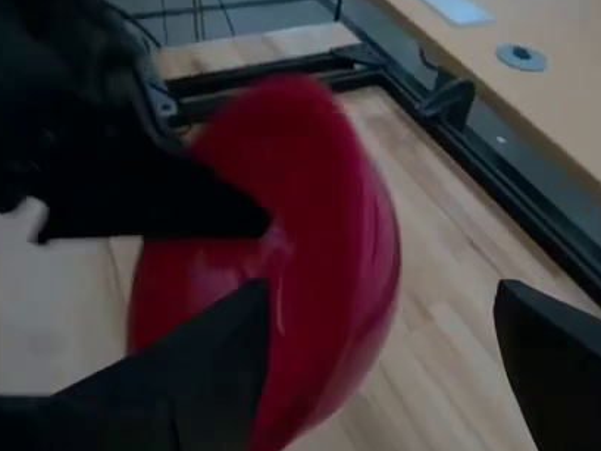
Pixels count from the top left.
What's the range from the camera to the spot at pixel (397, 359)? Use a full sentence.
From where the picture was taken, the spot at pixel (397, 359) is about 385 millimetres away.
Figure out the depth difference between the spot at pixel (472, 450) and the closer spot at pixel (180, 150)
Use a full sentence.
The depth of the spot at pixel (472, 450) minus the depth of the spot at pixel (180, 150) comes out to 171 millimetres.
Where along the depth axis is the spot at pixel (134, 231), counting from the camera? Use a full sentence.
The z-distance from the camera to the spot at pixel (134, 231) is 172 millimetres.
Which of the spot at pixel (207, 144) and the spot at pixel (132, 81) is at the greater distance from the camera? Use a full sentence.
Comparing the spot at pixel (132, 81) and the spot at pixel (207, 144), the more distant object is the spot at pixel (207, 144).
